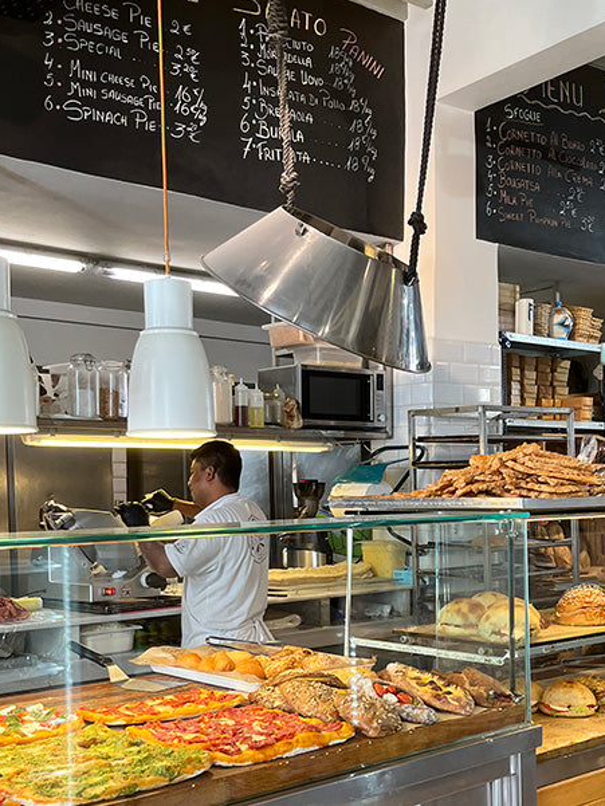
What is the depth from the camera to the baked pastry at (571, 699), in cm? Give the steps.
Edges: (538, 702), (597, 702)
True size parallel to the image plane ≈ 18.1 cm
Apparent size = 597 - 538 = 59 px
Focal length ≈ 1060 px
Distance = focal length × true size / apparent size = 1060 × 18.1 / 59 = 325.2 cm
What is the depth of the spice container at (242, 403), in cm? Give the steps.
Edges: (241, 380), (241, 427)
True size parallel to the image plane ≈ 22.7 cm
Apparent size = 427 - 380 = 47 px
Distance = focal length × true size / apparent size = 1060 × 22.7 / 47 = 512.0 cm
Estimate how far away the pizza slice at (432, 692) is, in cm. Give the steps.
Edges: (384, 668), (474, 709)
True size parallel to the image plane ≈ 23.4 cm
Apparent size = √((474 - 384)² + (709 - 668)²) = 99 px
Distance = focal length × true size / apparent size = 1060 × 23.4 / 99 = 250.5 cm
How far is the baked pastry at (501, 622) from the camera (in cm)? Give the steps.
Edges: (477, 628), (540, 617)
True size parallel to the image plane ≈ 16.5 cm
Apparent size = √((540 - 477)² + (628 - 617)²) = 64 px
Distance = focal length × true size / apparent size = 1060 × 16.5 / 64 = 273.3 cm
